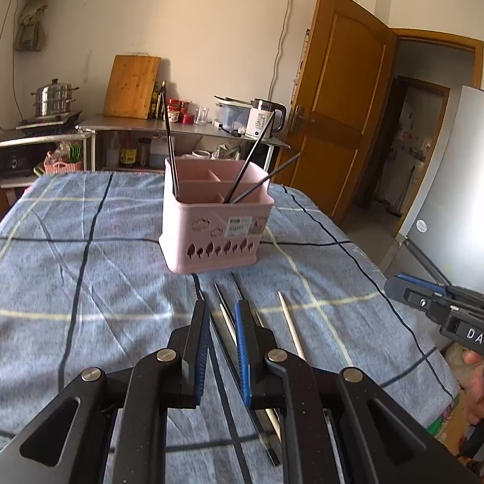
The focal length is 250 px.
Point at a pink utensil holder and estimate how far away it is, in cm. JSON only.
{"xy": [215, 224], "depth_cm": 32.7}
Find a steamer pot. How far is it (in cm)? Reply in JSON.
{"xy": [53, 100], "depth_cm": 94.5}
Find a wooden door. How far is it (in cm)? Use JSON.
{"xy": [340, 96], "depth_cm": 130.9}
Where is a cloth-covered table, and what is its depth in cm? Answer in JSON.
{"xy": [67, 264], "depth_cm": 30.7}
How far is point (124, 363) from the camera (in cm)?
21.7
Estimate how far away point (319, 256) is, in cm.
45.5
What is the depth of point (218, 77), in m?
1.41
